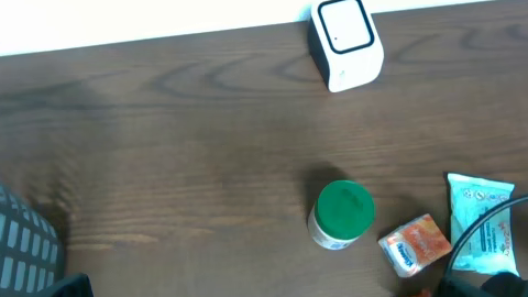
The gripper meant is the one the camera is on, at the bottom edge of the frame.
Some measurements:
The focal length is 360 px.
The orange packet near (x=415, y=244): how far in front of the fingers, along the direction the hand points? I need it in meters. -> 0.29 meters.
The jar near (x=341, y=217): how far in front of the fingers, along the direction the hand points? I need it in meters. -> 0.27 meters.
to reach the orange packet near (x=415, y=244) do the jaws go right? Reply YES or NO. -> YES.
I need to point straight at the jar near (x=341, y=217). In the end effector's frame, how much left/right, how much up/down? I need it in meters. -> Right by 0.09 meters and down by 0.16 meters.
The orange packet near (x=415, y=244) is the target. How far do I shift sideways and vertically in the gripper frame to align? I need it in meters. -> Right by 0.19 meters and down by 0.21 meters.
